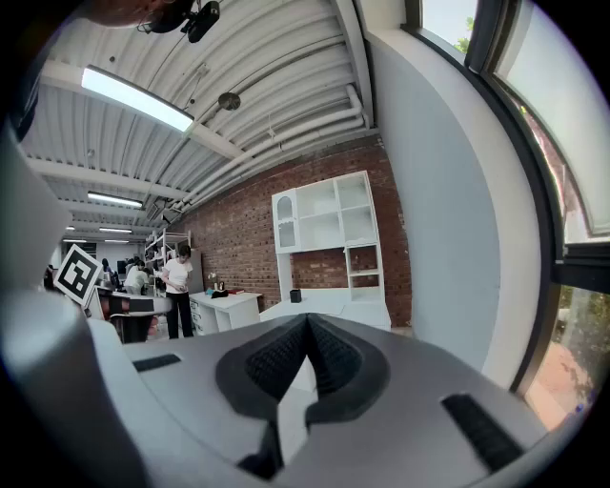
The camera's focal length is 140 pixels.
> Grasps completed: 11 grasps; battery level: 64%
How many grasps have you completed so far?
I have completed 11 grasps so far.
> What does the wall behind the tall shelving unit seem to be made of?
It seems to be made of brick.
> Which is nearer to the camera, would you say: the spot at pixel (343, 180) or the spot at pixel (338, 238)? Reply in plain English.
The spot at pixel (343, 180).
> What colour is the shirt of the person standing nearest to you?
White
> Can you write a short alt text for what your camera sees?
A fisheye view past a gripper into a workshop-like room with a white shelving unit, windows and people in the background.
